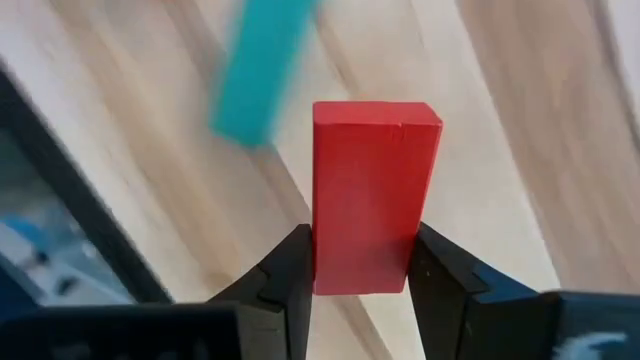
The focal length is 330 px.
### For this image, determine the depth of the red block at pixel (375, 195). Use millimetres.
82mm

### If I'm looking through this camera, how far away is the point at (440, 146)? Use millimetres.
134mm

### Tell me how far into the scene the point at (125, 211) sits, measured from the camera. Use millimetres.
160mm

### If you stretched a string from the point at (240, 179) straight to the red block at pixel (375, 195), how long would it be? Use millimetres.
84mm

### Looking at this photo, would you say the point at (263, 59) is nearer to the camera than the point at (240, 179)?
Yes

### The point at (329, 179) vs the point at (61, 88): is the first one nearer the camera?
Yes

### Depth of the point at (222, 32) from the viewer? Use millimetres.
129mm

